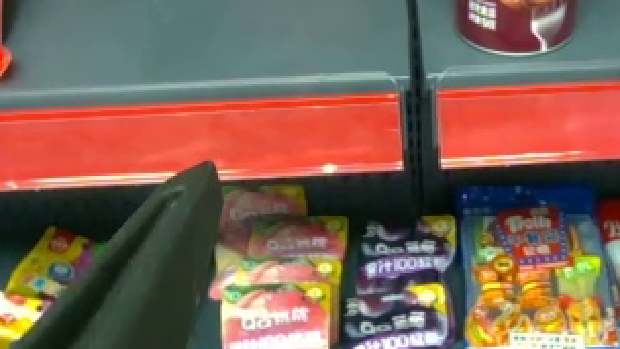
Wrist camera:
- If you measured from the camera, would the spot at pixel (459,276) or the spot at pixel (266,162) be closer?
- the spot at pixel (266,162)
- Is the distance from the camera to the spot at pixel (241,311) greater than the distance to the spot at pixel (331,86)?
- yes
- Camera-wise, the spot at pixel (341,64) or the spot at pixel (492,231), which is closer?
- the spot at pixel (341,64)
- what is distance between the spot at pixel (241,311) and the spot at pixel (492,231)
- ~28.1 cm
